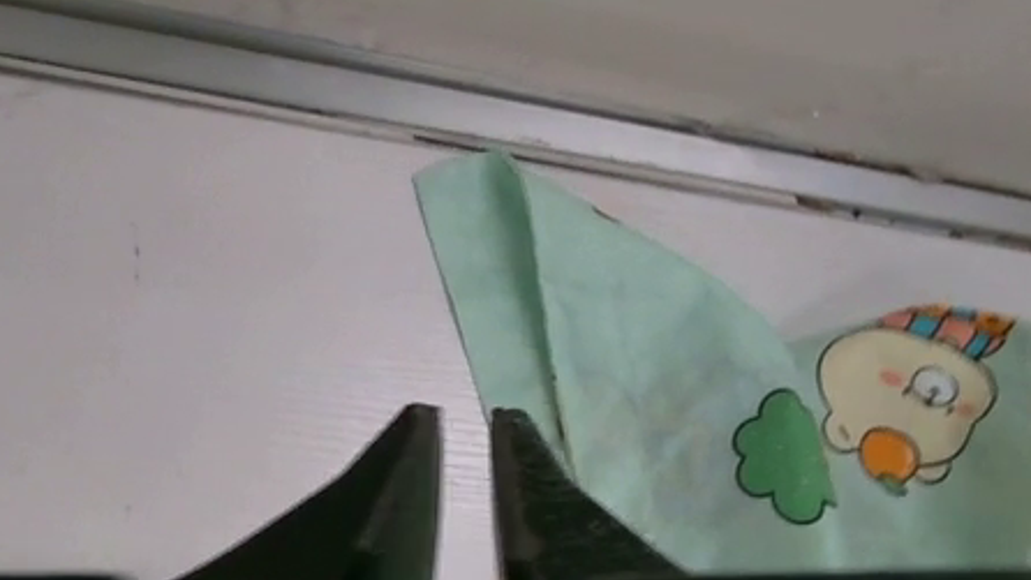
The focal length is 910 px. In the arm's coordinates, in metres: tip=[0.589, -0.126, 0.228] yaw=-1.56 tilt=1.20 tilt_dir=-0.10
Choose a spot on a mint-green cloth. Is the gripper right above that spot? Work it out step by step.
Mint-green cloth: at (935, 437)
Spot straight below the gripper: (329, 519)
Offset right in the image ≈ 0.273 m
Offset up in the image ≈ 0.040 m
Image right, in the arm's axes = (cos(yaw), sin(yaw)) = (cos(-1.56), sin(-1.56)) = (0.011, -1.000)
Image up, in the arm's axes = (-sin(yaw), cos(yaw)) = (1.000, 0.011)
Move = offset right × image right + offset up × image up = 0.273 × (0.011, -1.000) + 0.040 × (1.000, 0.011) = (0.043, -0.273) m
Goal = tip + move = (0.589, -0.126) + (0.043, -0.273) = (0.632, -0.399) m
Distance to move = √(0.043² + (-0.273)²) = 0.276 m
Lined up (within 0.02 m)? 0.276 ≥ 0.02, so no
